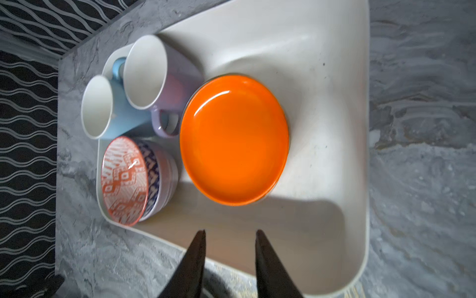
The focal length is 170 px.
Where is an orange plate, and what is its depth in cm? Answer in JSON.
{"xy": [234, 138], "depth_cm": 21.8}
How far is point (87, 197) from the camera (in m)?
0.448
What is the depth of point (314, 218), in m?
0.196
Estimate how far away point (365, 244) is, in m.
0.117
